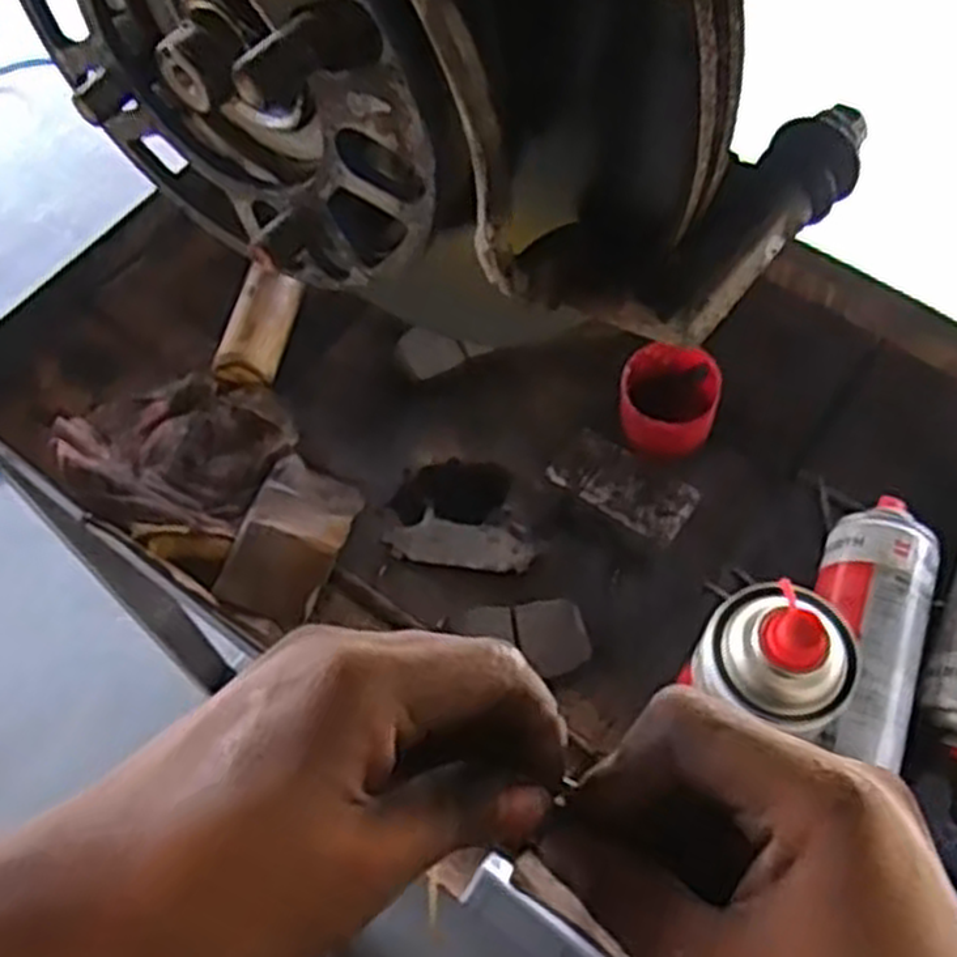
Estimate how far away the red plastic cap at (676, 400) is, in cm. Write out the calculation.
Opposite edges: (668, 343), (668, 457)
Actual size ≈ 7.9 cm
Apparent size = 457 - 343 = 114 px
Focal length ≈ 1010 px
Distance from the camera = focal length · actual size / apparent size = 1010 · 7.9 / 114 = 70.0 cm
